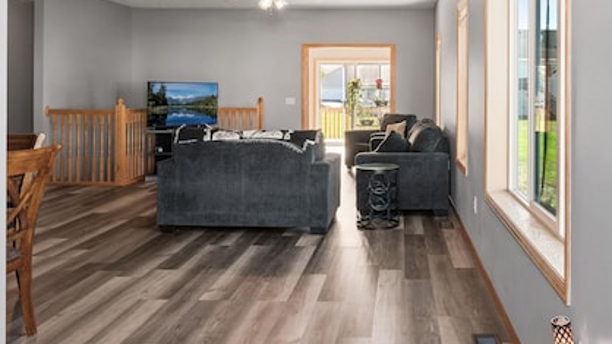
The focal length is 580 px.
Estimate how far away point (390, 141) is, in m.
5.990
